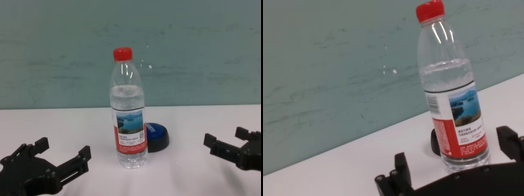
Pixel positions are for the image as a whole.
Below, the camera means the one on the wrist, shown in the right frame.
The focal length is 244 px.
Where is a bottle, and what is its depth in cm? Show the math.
Position in the image: (451, 90)
Endpoints: (424, 91), (473, 78)
Span in pixels = sqrt((473 - 424)^2 + (91 - 78)^2) = 51 px
Real span: about 6.0 cm
Distance from the camera = focal length * real span / span in pixels = 244 * 6.0 / 51 = 28.7 cm
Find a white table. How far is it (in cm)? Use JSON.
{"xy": [357, 164], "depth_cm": 45.0}
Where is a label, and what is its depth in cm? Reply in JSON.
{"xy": [458, 124], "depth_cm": 29.2}
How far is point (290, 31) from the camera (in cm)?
48.6
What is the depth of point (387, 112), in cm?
58.7
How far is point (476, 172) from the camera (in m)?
0.136
